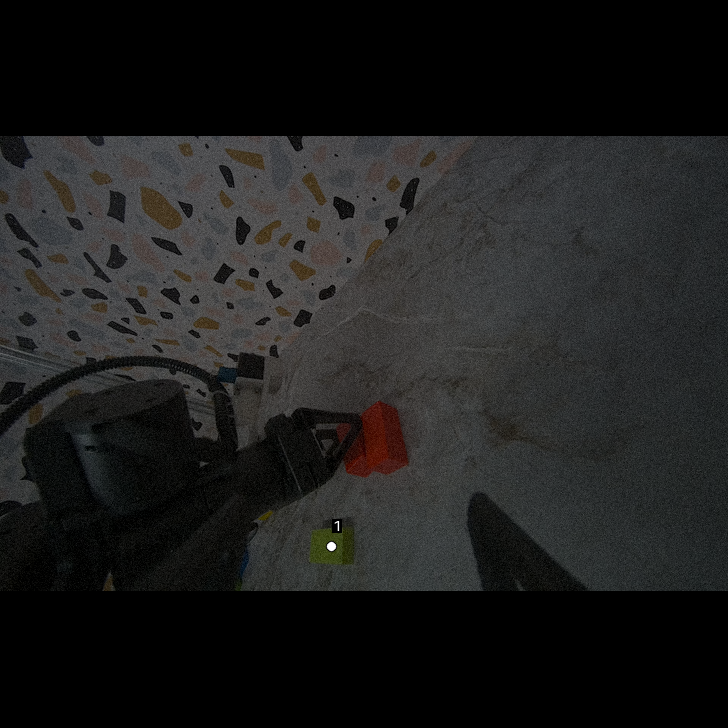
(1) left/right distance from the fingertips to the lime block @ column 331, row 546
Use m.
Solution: 0.027 to the left
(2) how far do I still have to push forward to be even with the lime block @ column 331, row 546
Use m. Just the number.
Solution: 0.096
